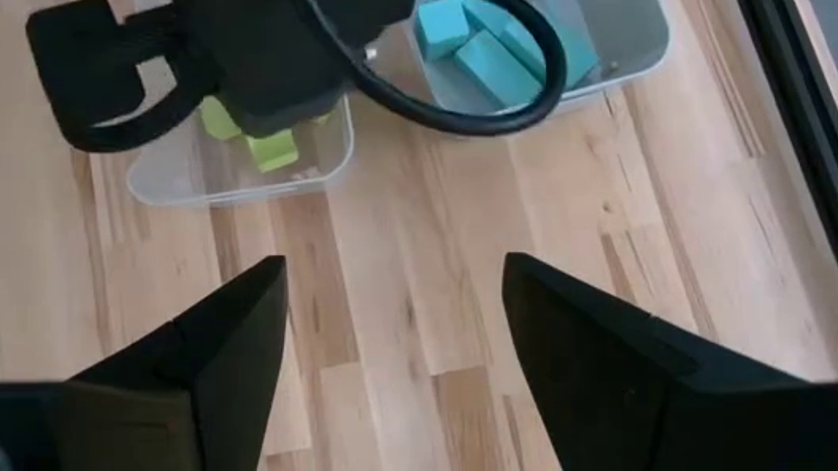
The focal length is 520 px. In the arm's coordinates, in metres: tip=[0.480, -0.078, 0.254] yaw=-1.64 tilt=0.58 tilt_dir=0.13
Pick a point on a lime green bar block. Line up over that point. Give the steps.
Lime green bar block: pixel (273, 151)
Going straight down, the gripper lands at: (415, 288)
Error right in the picture ≈ -0.096 m
Error up in the picture ≈ 0.093 m
Picture right, in the arm's axes = (cos(yaw), sin(yaw)) = (cos(-1.64), sin(-1.64)) = (-0.069, -0.998)
Picture up, in the arm's axes = (-sin(yaw), cos(yaw)) = (0.998, -0.069)
Move = error right * picture right + error up * picture up = -0.096 * (-0.069, -0.998) + 0.093 * (0.998, -0.069) = (0.099, 0.089) m
New position = tip + move = (0.480, -0.078) + (0.099, 0.089) = (0.579, 0.011) m
Distance to move = sqrt(0.099^2 + 0.089^2) = 0.133 m
Already lined up (within 0.02 m)? 0.133 >= 0.02, so no
